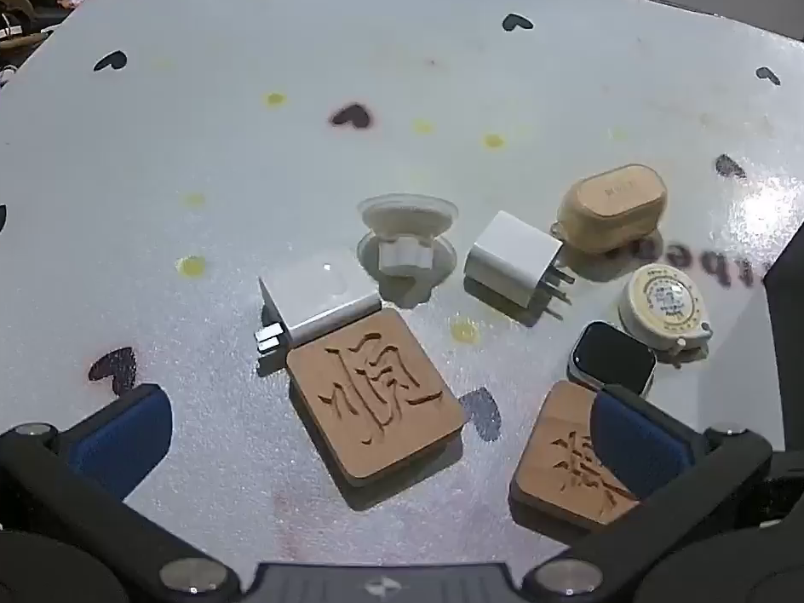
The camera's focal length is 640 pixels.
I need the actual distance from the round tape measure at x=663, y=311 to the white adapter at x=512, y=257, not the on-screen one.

Roughly 9.4 centimeters.

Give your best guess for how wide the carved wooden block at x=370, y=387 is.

Something like 6.4 centimeters.

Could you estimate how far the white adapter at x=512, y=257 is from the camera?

Roughly 34.2 centimeters from the viewpoint.

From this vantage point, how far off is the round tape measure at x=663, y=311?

Around 33.5 centimeters.

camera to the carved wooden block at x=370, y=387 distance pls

About 30.1 centimeters.

